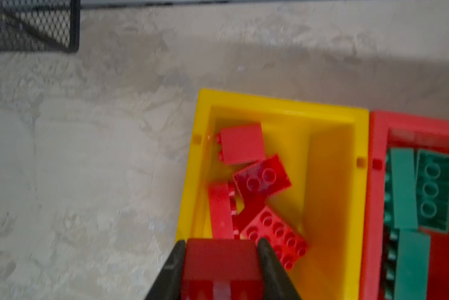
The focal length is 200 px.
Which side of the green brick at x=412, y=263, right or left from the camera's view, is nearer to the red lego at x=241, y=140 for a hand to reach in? left
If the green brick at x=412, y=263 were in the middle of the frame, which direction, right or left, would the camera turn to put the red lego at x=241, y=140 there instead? left
